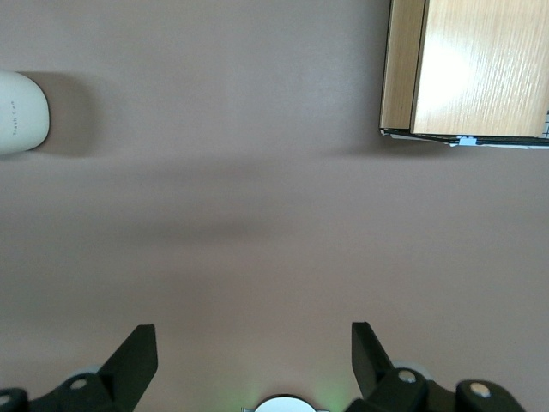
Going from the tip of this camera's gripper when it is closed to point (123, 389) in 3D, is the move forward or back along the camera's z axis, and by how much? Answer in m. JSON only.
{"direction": "back", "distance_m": 0.045}

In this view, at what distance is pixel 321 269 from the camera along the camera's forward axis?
613 mm

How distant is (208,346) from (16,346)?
1.300 feet

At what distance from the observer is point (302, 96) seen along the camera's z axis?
54.0cm

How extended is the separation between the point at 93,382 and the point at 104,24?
58.8 cm

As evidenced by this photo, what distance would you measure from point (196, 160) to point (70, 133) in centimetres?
22.2

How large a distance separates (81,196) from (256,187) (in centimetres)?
31.9

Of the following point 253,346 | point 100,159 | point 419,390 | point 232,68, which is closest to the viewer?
point 419,390

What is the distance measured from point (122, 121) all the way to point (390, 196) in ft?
1.568

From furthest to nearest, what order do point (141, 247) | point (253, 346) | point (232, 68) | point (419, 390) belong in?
1. point (253, 346)
2. point (141, 247)
3. point (232, 68)
4. point (419, 390)

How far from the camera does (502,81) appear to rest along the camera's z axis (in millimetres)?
381

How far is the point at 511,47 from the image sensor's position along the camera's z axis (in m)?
0.372

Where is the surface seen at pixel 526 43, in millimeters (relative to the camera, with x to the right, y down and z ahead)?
(280, -185, 371)

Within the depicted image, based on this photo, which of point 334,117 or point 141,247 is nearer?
point 334,117

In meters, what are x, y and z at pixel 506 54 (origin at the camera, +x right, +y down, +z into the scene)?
(0.261, -0.174, 0.374)

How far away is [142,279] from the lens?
626 millimetres

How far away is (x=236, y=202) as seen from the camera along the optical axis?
1.923 feet

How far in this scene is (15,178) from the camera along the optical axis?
1.922 ft

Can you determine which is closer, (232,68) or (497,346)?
(232,68)

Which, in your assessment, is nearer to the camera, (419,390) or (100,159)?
(419,390)

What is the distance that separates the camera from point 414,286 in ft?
2.024

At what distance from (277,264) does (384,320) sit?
9.33 inches

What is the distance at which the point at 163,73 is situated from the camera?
1.759 ft

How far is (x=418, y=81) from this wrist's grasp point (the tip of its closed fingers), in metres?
0.350

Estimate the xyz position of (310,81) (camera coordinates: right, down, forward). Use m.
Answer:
(0.053, -0.203, 0.534)

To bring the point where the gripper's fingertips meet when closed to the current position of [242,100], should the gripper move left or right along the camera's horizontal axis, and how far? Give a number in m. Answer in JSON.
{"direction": "left", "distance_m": 0.050}

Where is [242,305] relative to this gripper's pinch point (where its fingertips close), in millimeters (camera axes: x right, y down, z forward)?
(-59, 136, 480)
